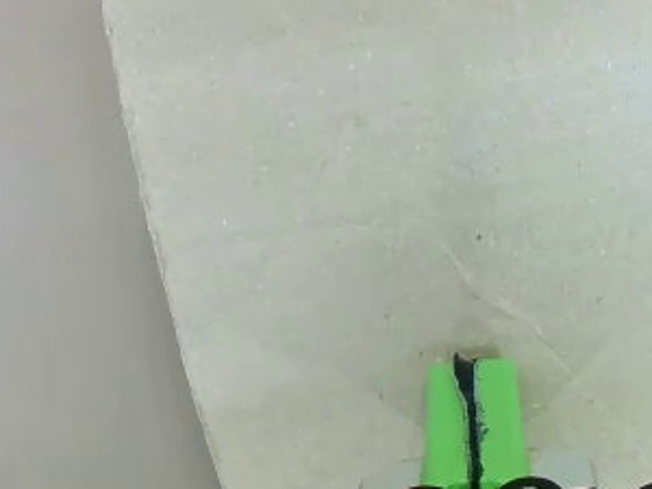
Judge whether point x=172, y=218 lies more than 0.2 m away from the camera.
(A) No (B) Yes
-> A
how far away is point x=611, y=20 from the camera in this shot
(A) 0.133 m (B) 0.089 m (C) 0.197 m
-> A
So how far away from us is point x=470, y=196 in this picture?
(A) 0.041 m (B) 0.077 m (C) 0.145 m (D) 0.022 m
-> C
Report the depth value at point x=650, y=111.
(A) 0.290 m (B) 0.135 m
-> B
camera to point x=196, y=233 distance pls
(A) 0.073 m (B) 0.157 m
-> B
what is distance between point x=470, y=196 and point x=348, y=40
(A) 0.037 m (B) 0.017 m
-> A
